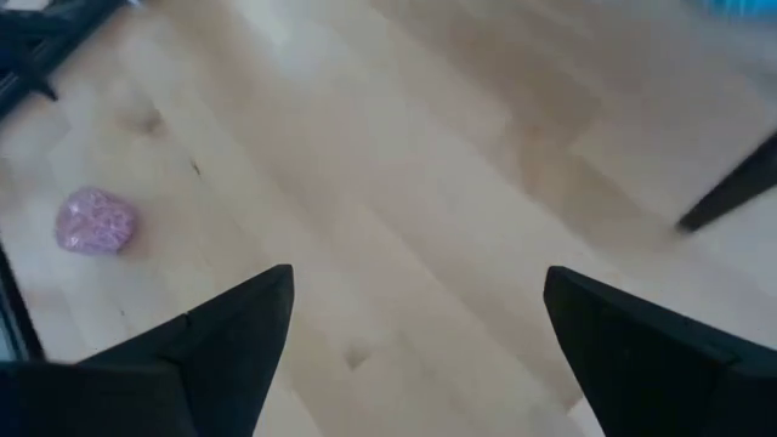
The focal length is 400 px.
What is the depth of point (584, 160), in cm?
29.7
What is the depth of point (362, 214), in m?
0.333
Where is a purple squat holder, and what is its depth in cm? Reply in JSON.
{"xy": [95, 217], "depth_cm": 36.0}
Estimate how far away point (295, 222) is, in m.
0.348
